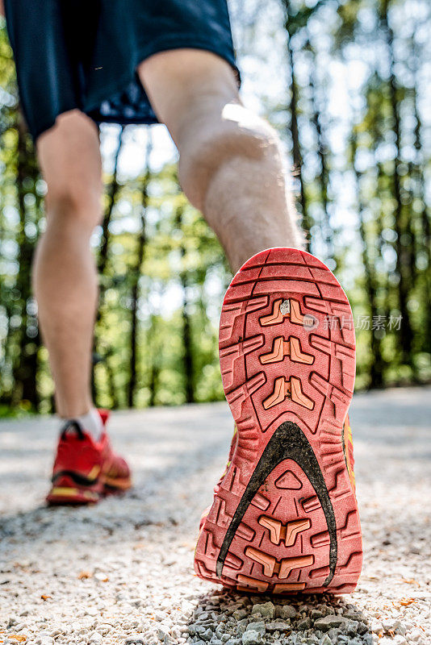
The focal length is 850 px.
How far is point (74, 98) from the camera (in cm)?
90.0
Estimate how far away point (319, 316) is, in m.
0.667
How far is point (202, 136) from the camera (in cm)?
73.5
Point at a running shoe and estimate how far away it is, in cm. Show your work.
Position in the image: (286, 434)
Opposite edges: (282, 592), (289, 248)
Size in the image = sqrt((289 - 282)^2 + (592 - 248)^2) = 344 px
Actual size ≈ 27.0 cm
Depth = focal length * actual size / size in the image = 850 * 27.0 / 344 = 66.7 cm
